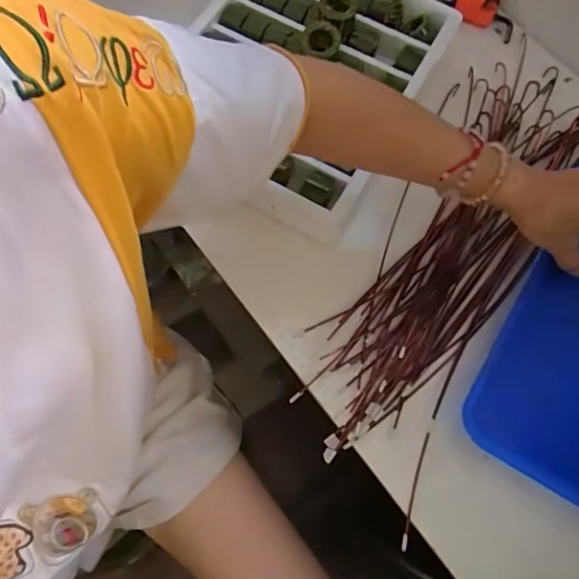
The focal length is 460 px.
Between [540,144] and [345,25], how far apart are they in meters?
0.26

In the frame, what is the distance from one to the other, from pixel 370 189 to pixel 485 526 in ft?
1.09

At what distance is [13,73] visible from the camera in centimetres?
15.0

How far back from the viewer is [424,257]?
1.587ft

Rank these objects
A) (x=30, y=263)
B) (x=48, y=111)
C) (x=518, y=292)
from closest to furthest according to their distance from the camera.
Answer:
1. (x=48, y=111)
2. (x=30, y=263)
3. (x=518, y=292)

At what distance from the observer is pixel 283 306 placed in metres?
0.46

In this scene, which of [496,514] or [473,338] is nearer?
[496,514]

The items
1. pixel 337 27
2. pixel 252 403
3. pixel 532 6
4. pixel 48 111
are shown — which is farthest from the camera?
pixel 252 403

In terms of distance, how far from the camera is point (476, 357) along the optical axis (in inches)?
17.29

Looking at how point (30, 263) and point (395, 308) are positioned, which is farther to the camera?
point (395, 308)

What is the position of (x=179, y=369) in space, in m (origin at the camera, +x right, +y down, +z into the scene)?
(-0.132, 0.095, 0.544)

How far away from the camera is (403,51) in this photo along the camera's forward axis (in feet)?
1.71

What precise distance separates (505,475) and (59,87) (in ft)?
1.42

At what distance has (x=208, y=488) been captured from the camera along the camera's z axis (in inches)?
19.09

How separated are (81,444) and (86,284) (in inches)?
7.07

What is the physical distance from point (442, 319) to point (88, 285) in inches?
13.41

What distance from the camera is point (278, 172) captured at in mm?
448

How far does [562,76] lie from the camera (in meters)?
0.58

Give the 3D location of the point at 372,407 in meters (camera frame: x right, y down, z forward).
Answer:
(0.074, 0.107, 0.419)

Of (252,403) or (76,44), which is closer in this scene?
(76,44)

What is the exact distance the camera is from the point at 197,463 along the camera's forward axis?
48.2 cm

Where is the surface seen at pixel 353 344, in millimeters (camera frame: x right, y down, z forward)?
(60, 53, 440)

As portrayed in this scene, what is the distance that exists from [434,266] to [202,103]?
0.32 m
